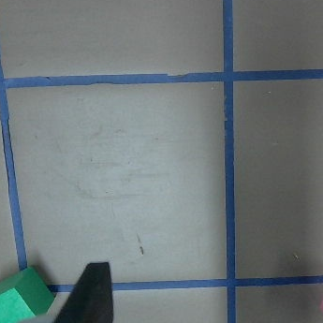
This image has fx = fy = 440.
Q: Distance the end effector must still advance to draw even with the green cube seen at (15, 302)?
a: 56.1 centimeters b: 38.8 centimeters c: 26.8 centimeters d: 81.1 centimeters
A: c: 26.8 centimeters
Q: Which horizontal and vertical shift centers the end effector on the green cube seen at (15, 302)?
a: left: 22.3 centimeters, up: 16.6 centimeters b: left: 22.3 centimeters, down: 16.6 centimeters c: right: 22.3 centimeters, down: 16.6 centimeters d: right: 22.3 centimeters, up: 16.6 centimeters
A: b: left: 22.3 centimeters, down: 16.6 centimeters
